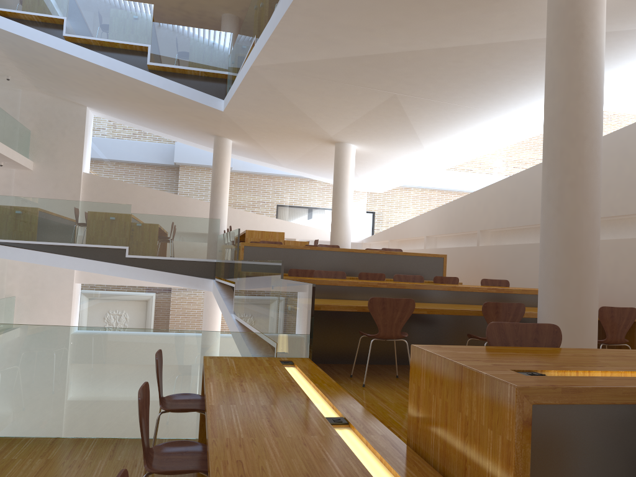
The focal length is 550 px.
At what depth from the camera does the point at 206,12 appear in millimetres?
13246

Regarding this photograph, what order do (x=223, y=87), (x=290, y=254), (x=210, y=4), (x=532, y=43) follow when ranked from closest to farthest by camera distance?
(x=532, y=43), (x=290, y=254), (x=223, y=87), (x=210, y=4)

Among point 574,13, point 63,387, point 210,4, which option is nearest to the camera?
point 63,387

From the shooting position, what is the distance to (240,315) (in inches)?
286

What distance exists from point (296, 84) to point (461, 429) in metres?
6.77

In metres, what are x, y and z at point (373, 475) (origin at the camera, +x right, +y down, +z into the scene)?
(0.19, 0.80, 1.86)

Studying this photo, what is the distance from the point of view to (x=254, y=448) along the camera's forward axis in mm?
2009

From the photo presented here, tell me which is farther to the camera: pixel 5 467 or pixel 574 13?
pixel 574 13

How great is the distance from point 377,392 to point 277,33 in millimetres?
4031

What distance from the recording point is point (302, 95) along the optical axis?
839 cm

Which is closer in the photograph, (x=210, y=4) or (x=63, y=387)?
(x=63, y=387)

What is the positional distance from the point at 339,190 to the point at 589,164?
23.7 ft

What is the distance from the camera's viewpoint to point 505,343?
2.54 metres

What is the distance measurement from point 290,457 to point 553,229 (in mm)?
3063

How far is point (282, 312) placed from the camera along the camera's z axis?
4.97 metres

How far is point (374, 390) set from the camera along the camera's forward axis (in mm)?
4130

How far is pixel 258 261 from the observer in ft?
20.6

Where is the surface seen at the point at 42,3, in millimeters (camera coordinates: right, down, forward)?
(-4930, -4207, 9857)

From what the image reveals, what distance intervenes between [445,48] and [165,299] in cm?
1078

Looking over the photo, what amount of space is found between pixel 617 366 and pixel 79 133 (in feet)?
47.0

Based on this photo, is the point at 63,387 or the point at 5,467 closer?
the point at 5,467

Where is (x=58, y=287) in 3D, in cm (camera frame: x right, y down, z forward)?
(-648, 123, 1373)

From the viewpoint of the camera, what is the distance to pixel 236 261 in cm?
789
